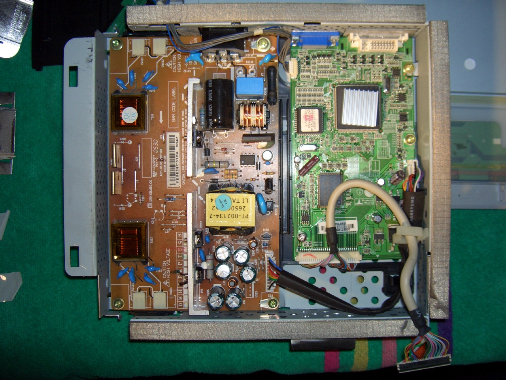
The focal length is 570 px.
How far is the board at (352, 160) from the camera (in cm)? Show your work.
Edges: (347, 37), (347, 261)
Real size ~ 14.3 cm
Apparent size = 261 - 37 = 224 px
Depth = focal length * real size / apparent size = 570 * 14.3 / 224 = 36.4 cm
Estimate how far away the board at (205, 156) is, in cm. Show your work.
Edges: (164, 35), (164, 310)
Real size ~ 17.3 cm
Apparent size = 310 - 35 = 275 px
Depth = focal length * real size / apparent size = 570 * 17.3 / 275 = 35.9 cm
